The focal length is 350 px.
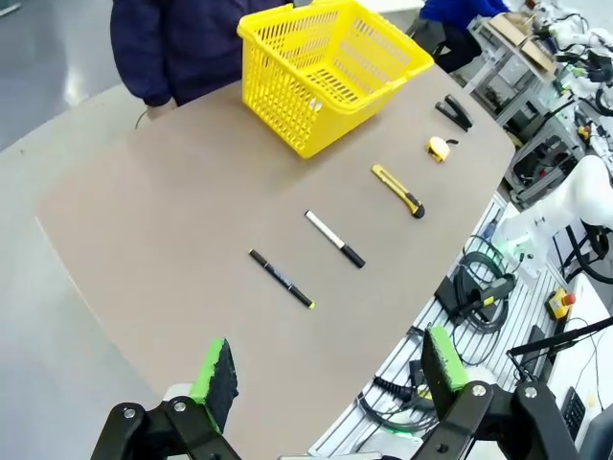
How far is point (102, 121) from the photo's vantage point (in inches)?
60.20

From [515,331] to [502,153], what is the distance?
0.535 metres

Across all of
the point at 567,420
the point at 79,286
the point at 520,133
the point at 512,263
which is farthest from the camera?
the point at 520,133

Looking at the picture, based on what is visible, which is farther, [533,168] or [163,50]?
[533,168]

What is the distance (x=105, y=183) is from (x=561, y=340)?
0.952m

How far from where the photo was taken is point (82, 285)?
1.433 feet

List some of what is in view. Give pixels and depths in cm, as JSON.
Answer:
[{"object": "basket", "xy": [330, 67], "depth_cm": 79.5}]

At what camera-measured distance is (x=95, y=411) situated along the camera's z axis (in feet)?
3.402

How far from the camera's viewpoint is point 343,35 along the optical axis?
726 mm

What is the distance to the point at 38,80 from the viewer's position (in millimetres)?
1489

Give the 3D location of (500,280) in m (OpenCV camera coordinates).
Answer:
(0.537, 0.127, 0.846)

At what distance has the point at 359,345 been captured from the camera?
0.541m

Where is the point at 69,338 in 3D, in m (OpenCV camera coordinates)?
(-0.935, 0.415, 1.109)

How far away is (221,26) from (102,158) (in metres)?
0.392

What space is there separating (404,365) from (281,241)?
1.324 feet

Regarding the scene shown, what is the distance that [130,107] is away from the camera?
5.302ft

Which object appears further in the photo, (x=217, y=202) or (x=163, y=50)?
(x=163, y=50)

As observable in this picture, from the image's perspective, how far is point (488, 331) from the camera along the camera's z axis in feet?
2.627
